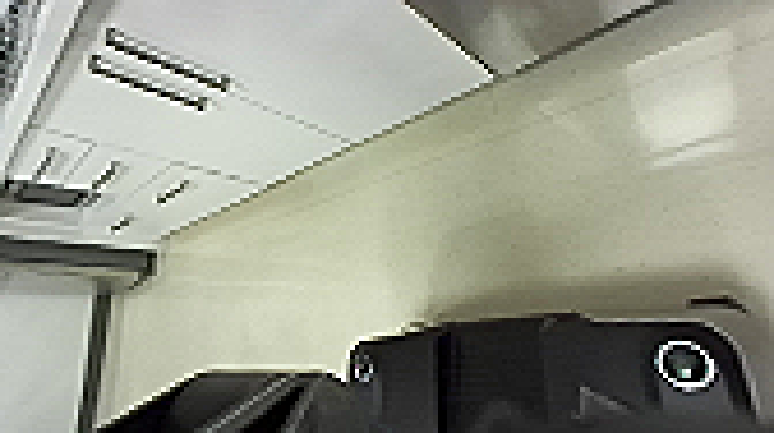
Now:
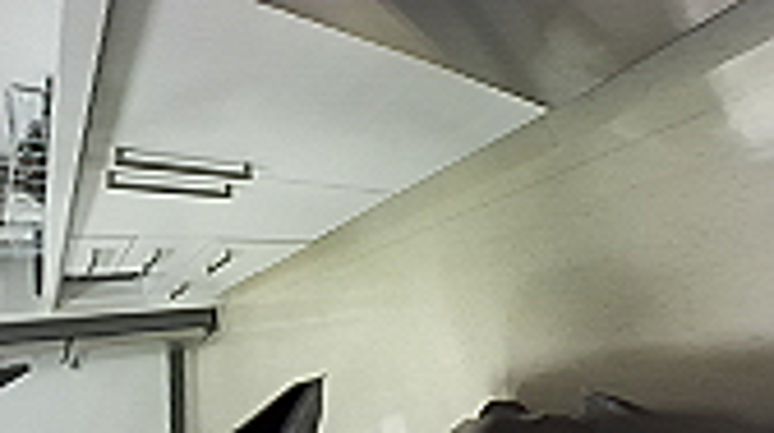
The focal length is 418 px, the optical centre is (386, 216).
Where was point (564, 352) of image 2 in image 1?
[476, 286]
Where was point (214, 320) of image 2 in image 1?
[150, 264]
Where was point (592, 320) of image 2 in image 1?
[502, 259]
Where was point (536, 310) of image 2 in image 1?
[459, 251]
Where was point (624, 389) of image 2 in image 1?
[518, 314]
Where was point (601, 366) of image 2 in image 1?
[503, 296]
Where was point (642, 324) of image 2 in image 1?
[540, 262]
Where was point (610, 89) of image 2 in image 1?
[545, 71]
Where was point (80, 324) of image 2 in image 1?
[7, 244]
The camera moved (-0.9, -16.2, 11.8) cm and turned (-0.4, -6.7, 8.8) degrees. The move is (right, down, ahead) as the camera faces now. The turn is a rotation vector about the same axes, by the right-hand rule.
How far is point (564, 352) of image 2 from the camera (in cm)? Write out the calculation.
Same point in image 1: (476, 286)
Lens distortion: small
Without the rotation = (476, 286) rotated by (0.4, 6.7, -8.8) degrees = (538, 266)
Parallax in y = 266 − 352 = -86 px
Pixels from centre = 266 − 216 = 50 px
Depth = (focal length × move down − pixels from centre × move ahead) ÷ parallax = (418 × (-16.2) − 50 × 11.8) ÷ (-86) = (-6771.6 − 590) ÷ (-86) = -7361.6 ÷ (-86) = 85.6 cm
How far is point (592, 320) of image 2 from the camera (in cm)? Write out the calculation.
Same point in image 1: (502, 259)
Lens distortion: small
Without the rotation = (502, 259) rotated by (0.4, 6.7, -8.8) degrees = (562, 235)
Parallax in y = 235 − 320 = -85 px
Pixels from centre = 235 − 216 = 19 px
Depth = (focal length × move down − pixels from centre × move ahead) ÷ parallax = (418 × (-16.2) − 19 × 11.8) ÷ (-85) = (-6771.6 − 224.2) ÷ (-85) = -6995.8 ÷ (-85) = 82.3 cm
